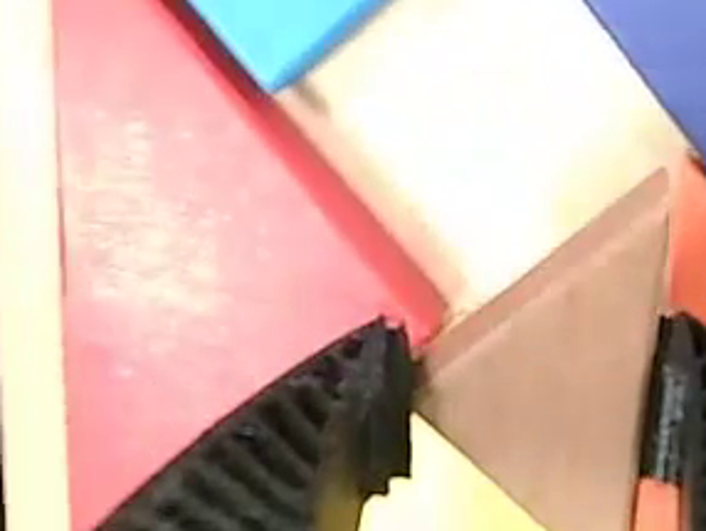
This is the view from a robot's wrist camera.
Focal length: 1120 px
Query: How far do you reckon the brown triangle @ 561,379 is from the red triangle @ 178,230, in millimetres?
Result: About 58 mm.
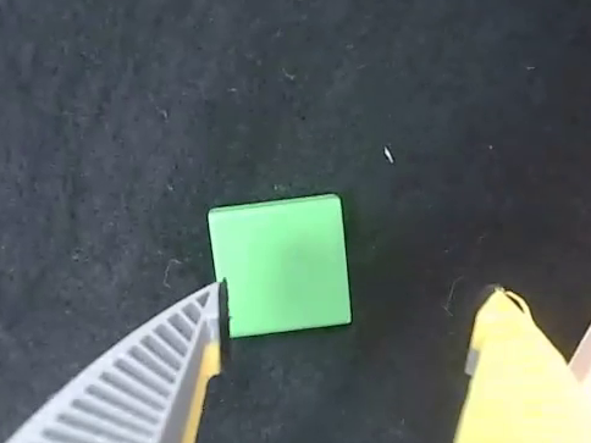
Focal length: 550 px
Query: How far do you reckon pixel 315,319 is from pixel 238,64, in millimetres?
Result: About 71 mm.
